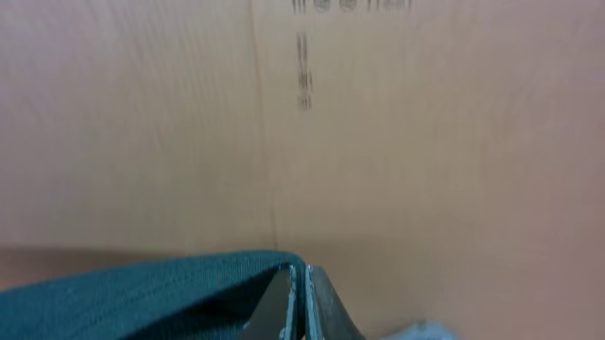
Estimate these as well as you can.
Question: Say the depth of the spot at pixel (x=357, y=160). Use a full sentence.
Answer: The spot at pixel (x=357, y=160) sits 0.380 meters from the camera.

Question: Compute the norm of the vector from the spot at pixel (x=170, y=115) to the spot at pixel (x=357, y=160). Use a full sentence.
Answer: The real-world distance between the spot at pixel (x=170, y=115) and the spot at pixel (x=357, y=160) is approximately 0.234 meters.

Question: I want to know how far the spot at pixel (x=463, y=64) is from the spot at pixel (x=441, y=251). Use a full sentence.
Answer: The spot at pixel (x=463, y=64) and the spot at pixel (x=441, y=251) are 0.272 meters apart.

Question: Estimate how far from the lens the spot at pixel (x=170, y=115) is. Use a full sentence.
Answer: The depth of the spot at pixel (x=170, y=115) is 0.368 meters.

Question: From the camera, how far is the spot at pixel (x=90, y=38)? Use a full sentence.
Answer: The camera sees the spot at pixel (x=90, y=38) at a depth of 0.329 meters.

Question: Please report the distance between the lens and the spot at pixel (x=112, y=45). Use a full sentence.
Answer: The spot at pixel (x=112, y=45) is at a depth of 0.332 meters.

Question: I want the depth gap: how far behind the spot at pixel (x=463, y=64) is the spot at pixel (x=146, y=173)? Use a full sentence.
Answer: The depth gap between the spot at pixel (x=463, y=64) and the farther spot at pixel (x=146, y=173) is 0.100 meters.

Question: Range to the spot at pixel (x=441, y=251)? Use a full sentence.
Answer: The spot at pixel (x=441, y=251) appears at a camera distance of 0.453 meters.

